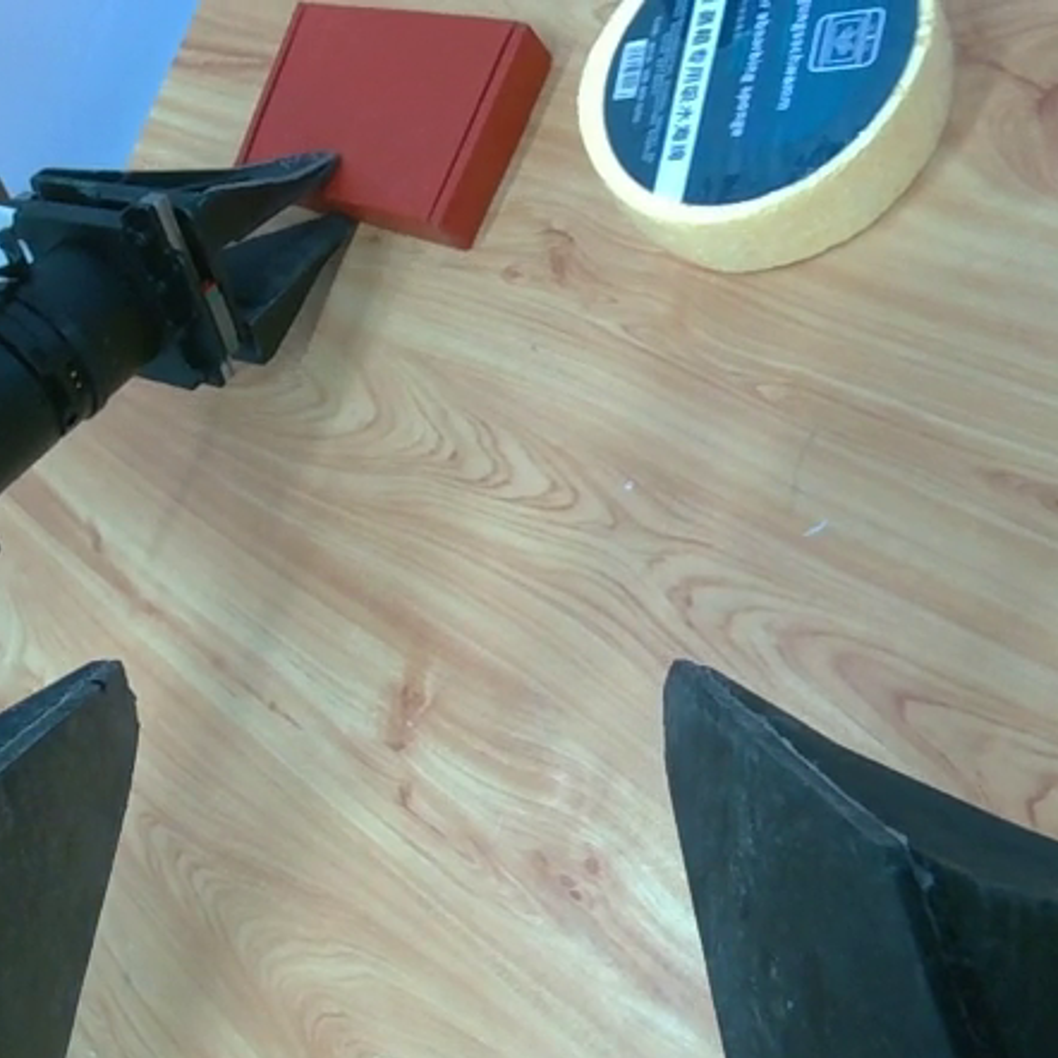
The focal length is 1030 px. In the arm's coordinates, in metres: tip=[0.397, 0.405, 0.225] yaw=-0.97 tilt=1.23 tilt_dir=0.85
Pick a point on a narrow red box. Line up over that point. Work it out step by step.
Narrow red box: at (403, 89)
Spot straight below the gripper: (770, 775)
Gap right in the image ≈ -0.105 m
Gap up in the image ≈ 0.276 m
Image right, in the arm's axes = (cos(yaw), sin(yaw)) = (cos(-0.97), sin(-0.97)) = (0.565, -0.825)
Image up, in the arm's axes = (-sin(yaw), cos(yaw)) = (0.825, 0.565)
Move = gap right × image right + gap up × image up = -0.105 × (0.565, -0.825) + 0.276 × (0.825, 0.565) = (0.168, 0.243) m
Target = tip + move = (0.397, 0.405) + (0.168, 0.243) = (0.565, 0.648) m
Distance to move = √(0.168² + 0.243²) = 0.295 m
Lined up before the move (within 0.02 m)? 0.295 ≥ 0.02, so no
